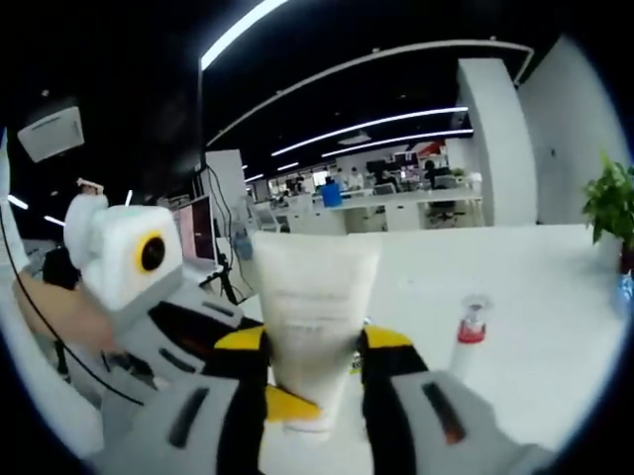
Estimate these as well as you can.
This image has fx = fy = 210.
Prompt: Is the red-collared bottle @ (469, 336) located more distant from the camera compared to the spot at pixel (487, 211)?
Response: No.

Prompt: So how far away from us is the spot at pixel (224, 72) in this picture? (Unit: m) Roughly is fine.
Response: 1.82 m.

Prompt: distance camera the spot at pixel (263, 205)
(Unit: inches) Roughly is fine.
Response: 147 in.

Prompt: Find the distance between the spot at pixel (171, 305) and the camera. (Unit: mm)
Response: 120 mm.

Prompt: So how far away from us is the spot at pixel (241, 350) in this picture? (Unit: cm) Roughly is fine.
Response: 8 cm.

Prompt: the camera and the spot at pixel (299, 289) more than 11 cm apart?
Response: No.

